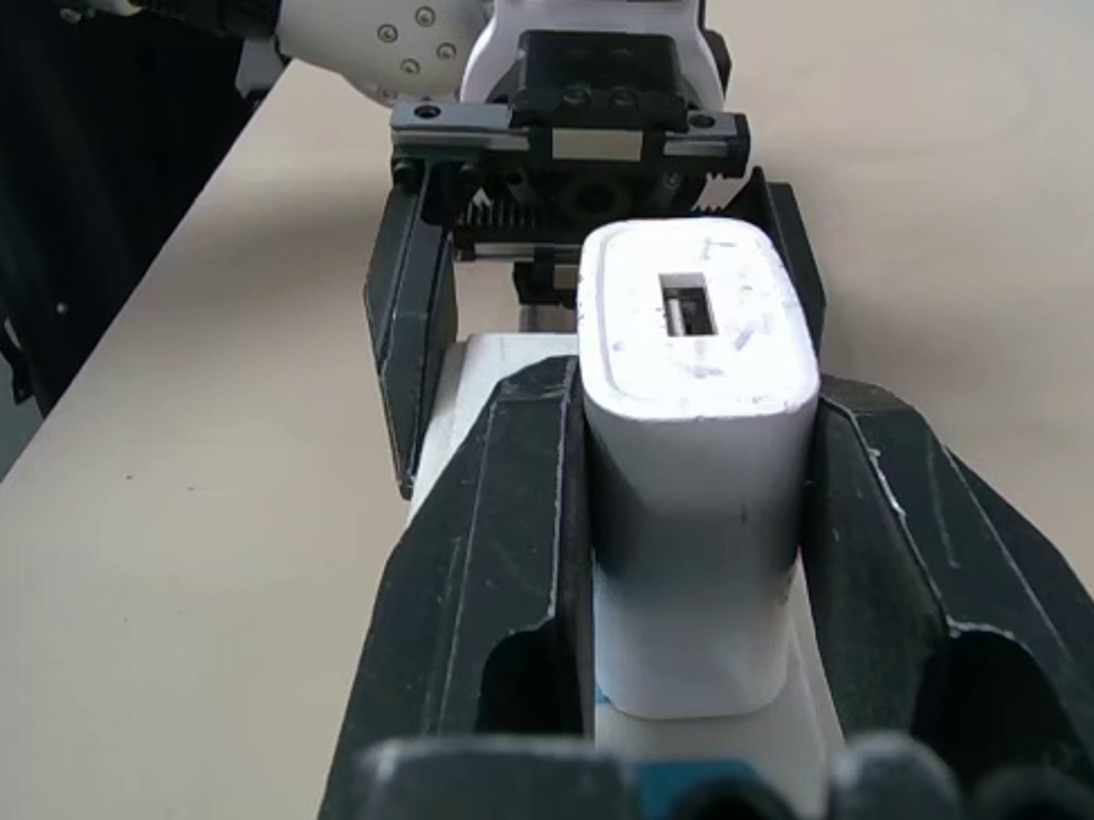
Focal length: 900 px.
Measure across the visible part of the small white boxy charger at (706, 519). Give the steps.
Actual size ~ 5.6 cm
Endpoints: (691, 218), (717, 714)
Apparent size = sqrt((717 - 691)**2 + (714 - 218)**2) = 497 px
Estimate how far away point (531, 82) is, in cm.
18.3
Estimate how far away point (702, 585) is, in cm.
9.0
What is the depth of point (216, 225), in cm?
31.6
